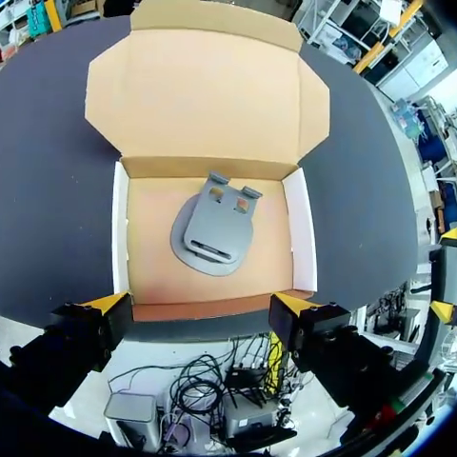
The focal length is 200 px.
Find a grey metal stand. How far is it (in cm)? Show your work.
Pixel: (214, 233)
Endpoints: (196, 270), (232, 186)
Size in pixels = sqrt((232 - 196)^2 + (270 - 186)^2) = 91 px
Actual size: about 9.3 cm
Distance = focal length * actual size / size in pixels = 200 * 9.3 / 91 = 20.4 cm
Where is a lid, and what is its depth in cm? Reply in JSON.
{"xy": [205, 95], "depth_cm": 16.2}
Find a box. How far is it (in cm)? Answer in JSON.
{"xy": [150, 249], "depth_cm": 19.9}
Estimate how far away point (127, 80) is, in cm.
14.2
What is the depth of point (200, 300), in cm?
19.7
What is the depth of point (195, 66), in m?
0.150
